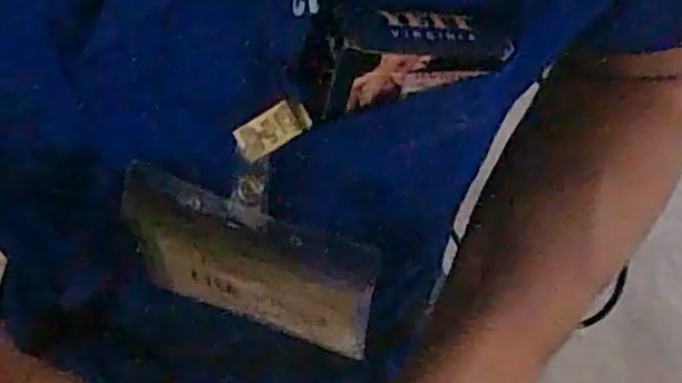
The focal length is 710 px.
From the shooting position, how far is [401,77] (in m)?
0.210

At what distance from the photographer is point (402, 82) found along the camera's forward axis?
212 mm

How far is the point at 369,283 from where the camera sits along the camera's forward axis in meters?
0.255

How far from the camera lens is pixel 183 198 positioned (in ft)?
0.862

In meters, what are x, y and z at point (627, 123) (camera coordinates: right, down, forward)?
(0.120, -0.029, 0.298)

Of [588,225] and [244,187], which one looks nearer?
[244,187]

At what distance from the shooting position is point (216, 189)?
252 mm

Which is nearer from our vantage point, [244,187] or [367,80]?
[367,80]

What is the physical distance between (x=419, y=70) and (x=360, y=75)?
1.8 centimetres

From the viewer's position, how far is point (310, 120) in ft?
0.718

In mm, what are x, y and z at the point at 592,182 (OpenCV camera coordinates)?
(99, -4, 280)

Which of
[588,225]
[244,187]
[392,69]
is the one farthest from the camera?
[588,225]

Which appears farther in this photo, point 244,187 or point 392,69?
point 244,187

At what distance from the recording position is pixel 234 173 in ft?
0.803

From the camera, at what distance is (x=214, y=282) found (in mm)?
296

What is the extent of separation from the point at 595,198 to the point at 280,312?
13.4 cm

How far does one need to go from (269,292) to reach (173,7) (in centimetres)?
12.2

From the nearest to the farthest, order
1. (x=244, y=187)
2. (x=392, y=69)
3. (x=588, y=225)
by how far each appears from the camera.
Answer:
1. (x=392, y=69)
2. (x=244, y=187)
3. (x=588, y=225)

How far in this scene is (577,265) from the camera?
0.866ft

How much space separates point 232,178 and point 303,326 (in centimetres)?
8.3

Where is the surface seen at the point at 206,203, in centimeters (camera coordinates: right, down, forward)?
(-4.8, 0.4, 25.7)

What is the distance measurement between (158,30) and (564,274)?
0.162 m

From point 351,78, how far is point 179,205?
0.093 metres
